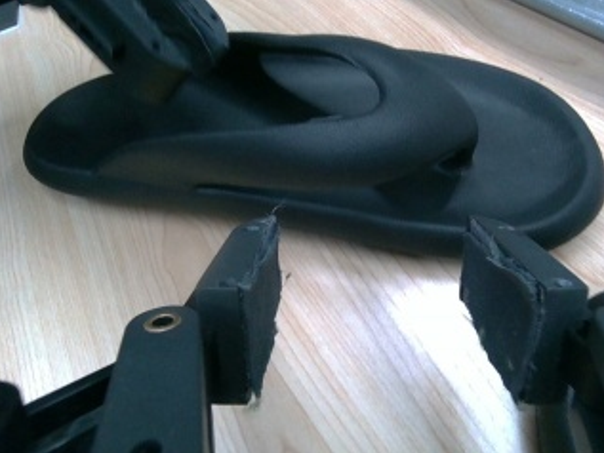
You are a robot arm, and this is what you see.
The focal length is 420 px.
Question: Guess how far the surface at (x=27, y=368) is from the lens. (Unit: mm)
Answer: 188 mm

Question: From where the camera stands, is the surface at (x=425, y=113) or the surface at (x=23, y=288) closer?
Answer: the surface at (x=425, y=113)

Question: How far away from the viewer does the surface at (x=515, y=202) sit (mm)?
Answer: 156 mm

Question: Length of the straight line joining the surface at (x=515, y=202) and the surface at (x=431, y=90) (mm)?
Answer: 57 mm

